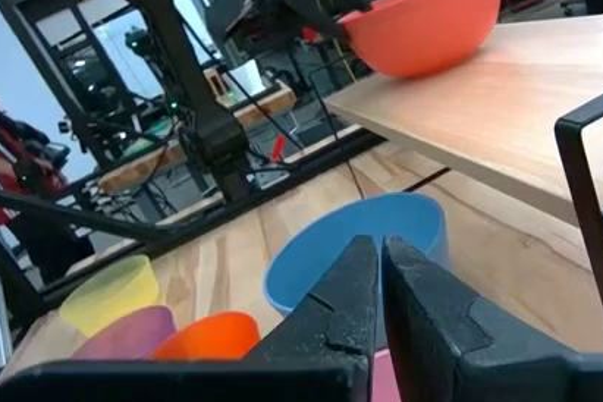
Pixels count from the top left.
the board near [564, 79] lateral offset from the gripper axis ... Right by 0.117 m.
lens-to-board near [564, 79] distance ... 0.270 m.
